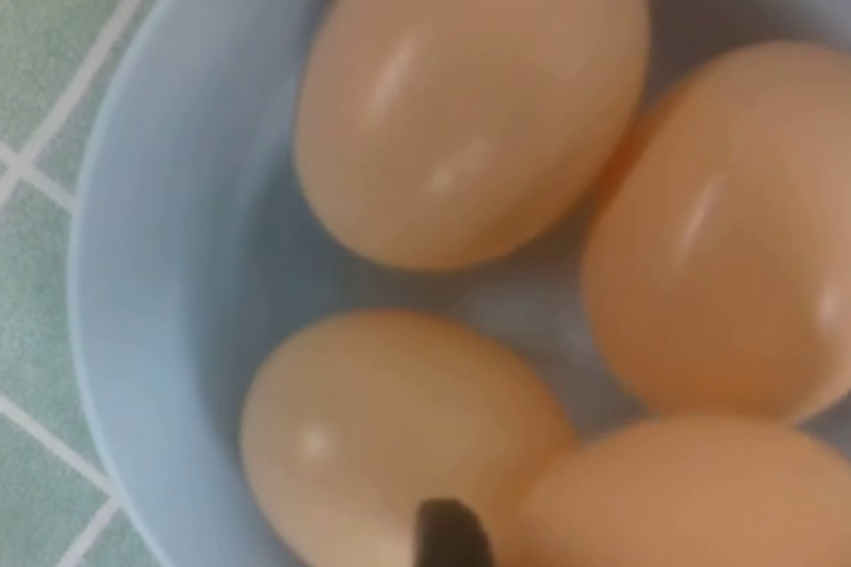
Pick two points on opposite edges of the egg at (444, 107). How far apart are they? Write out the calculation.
Actual span ~ 4.4 cm
Opposite edges: (298, 107), (634, 107)
Apparent span = 634 - 298 = 336 px
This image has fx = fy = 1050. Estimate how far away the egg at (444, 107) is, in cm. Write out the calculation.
Depth = focal length * actual span / apparent span = 1050 * 4.4 / 336 = 13.8 cm
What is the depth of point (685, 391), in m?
0.14
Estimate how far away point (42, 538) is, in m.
0.20
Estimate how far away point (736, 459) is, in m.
0.11
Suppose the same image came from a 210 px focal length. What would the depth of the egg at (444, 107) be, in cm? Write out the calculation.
Depth = focal length * actual span / apparent span = 210 * 4.4 / 336 = 2.8 cm
